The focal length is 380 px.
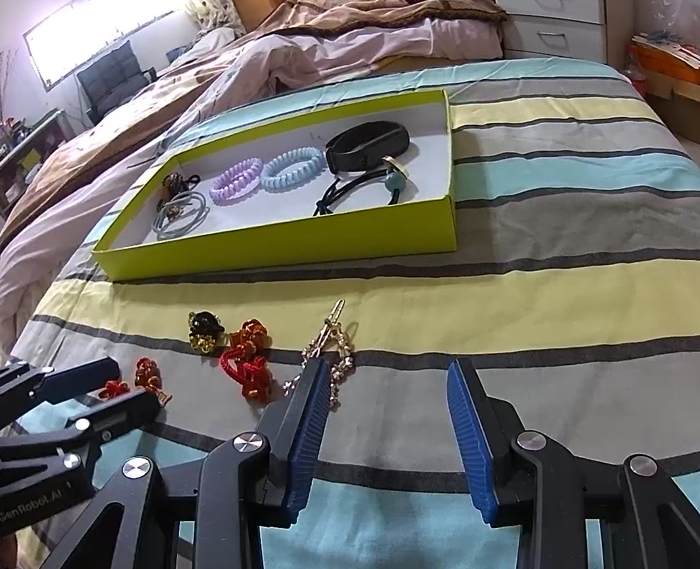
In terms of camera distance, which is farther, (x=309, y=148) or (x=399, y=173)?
(x=309, y=148)

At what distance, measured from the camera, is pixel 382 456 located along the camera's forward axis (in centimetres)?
13.3

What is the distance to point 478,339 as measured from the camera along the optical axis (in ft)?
0.509

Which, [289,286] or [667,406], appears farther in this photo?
[289,286]

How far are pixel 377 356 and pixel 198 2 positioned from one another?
3.134 m

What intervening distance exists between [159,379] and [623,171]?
308 mm

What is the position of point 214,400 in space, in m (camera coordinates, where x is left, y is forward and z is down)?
(0.067, 0.175, 0.057)

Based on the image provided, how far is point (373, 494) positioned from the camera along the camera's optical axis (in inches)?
4.89

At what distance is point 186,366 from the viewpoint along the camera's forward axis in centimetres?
19.6

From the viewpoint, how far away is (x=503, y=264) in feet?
0.578

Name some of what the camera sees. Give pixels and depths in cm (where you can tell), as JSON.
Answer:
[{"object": "red-and-gold knotted bracelet", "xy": [144, 376]}, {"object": "silver chain", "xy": [341, 364]}, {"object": "lime-green tray", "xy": [290, 245], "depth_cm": 20.7}, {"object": "red-orange bracelet", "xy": [246, 360]}]

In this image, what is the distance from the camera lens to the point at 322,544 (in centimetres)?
11.5

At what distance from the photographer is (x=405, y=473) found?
0.415 feet

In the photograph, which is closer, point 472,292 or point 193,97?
point 472,292

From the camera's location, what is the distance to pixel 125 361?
0.704ft

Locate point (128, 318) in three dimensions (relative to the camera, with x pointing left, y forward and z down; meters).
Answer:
(0.161, 0.243, 0.026)

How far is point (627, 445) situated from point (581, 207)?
0.435 feet

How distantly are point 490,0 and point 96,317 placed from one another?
139.0cm
